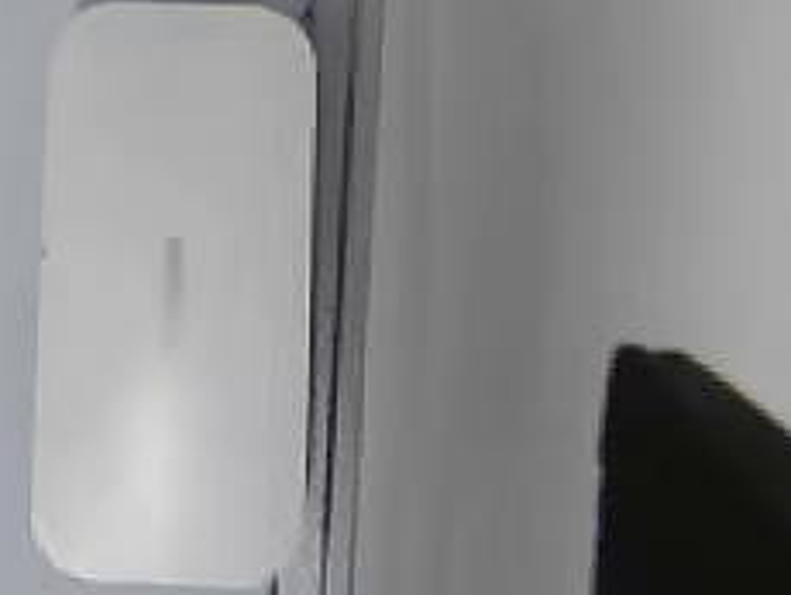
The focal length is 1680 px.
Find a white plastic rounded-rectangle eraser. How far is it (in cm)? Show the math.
Position in the image: (177, 115)
Endpoints: (164, 581), (187, 4)
Size in pixels = √((187 - 164)² + (581 - 4)²) = 577 px
True size ≈ 13.7 cm
Depth = focal length · true size / size in pixels = 1680 · 13.7 / 577 = 39.9 cm
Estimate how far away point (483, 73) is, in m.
0.408
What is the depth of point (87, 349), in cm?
40.3
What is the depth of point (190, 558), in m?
0.396
